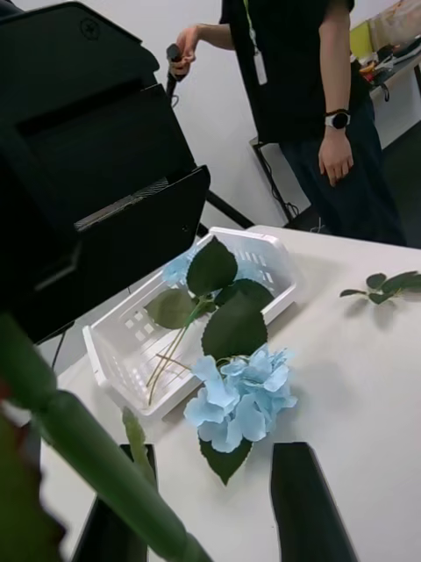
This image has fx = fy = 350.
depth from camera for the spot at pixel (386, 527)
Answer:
That's 0.294 meters.
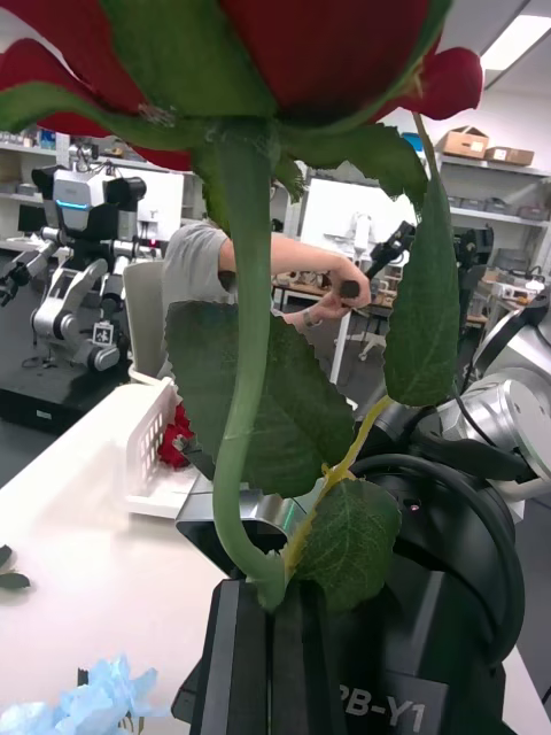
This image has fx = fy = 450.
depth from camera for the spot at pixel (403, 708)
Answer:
That's 0.127 meters.
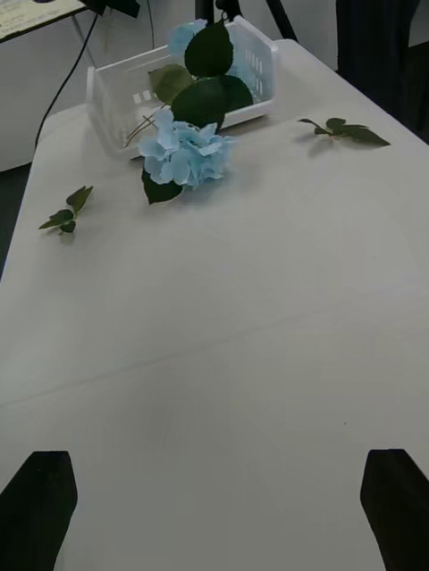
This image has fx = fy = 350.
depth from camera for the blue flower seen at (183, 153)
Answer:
That's 0.538 meters.
